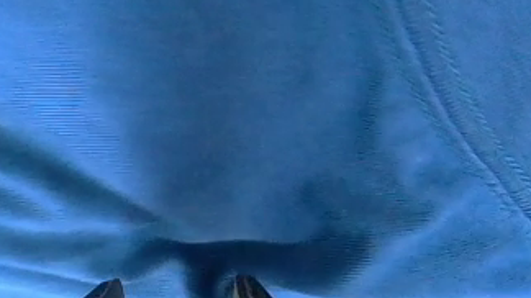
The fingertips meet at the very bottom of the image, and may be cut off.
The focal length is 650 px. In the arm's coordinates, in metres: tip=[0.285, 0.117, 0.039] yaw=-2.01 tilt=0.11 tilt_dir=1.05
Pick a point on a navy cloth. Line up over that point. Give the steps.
Navy cloth: at (7, 63)
Spot straight below the gripper: (184, 253)
Offset right in the picture ≈ -0.030 m
Offset up in the picture ≈ 0.054 m
Picture right, in the arm's axes = (cos(yaw), sin(yaw)) = (cos(-2.01), sin(-2.01)) = (-0.425, -0.905)
Picture up, in the arm's axes = (-sin(yaw), cos(yaw)) = (0.905, -0.425)
Move = offset right · picture right + offset up · picture up = -0.030 · (-0.425, -0.905) + 0.054 · (0.905, -0.425) = (0.062, 0.004) m
Goal = tip + move = (0.285, 0.117) + (0.062, 0.004) = (0.347, 0.121) m
Length of the move = √(0.062² + 0.004²) = 0.062 m
Lined up before moving (within 0.02 m)? 0.062 ≥ 0.02, so no
